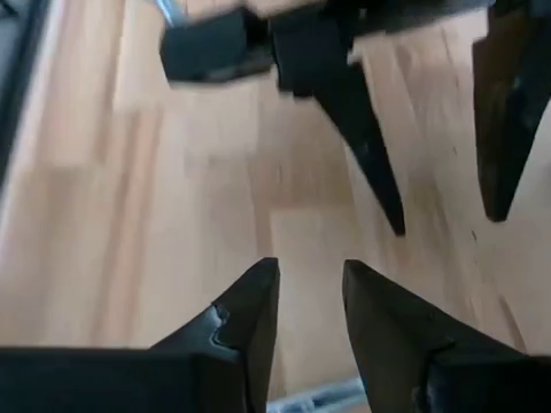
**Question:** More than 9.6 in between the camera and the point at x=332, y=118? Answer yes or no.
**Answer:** No.

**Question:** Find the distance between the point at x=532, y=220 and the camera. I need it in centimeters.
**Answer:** 18.1 cm.

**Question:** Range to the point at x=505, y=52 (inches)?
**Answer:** 5.0 in.

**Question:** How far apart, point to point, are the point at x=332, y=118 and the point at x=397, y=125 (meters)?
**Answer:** 0.082 m.

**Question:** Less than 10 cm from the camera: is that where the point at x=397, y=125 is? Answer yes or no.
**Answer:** No.

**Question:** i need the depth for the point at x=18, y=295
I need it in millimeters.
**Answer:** 169 mm.

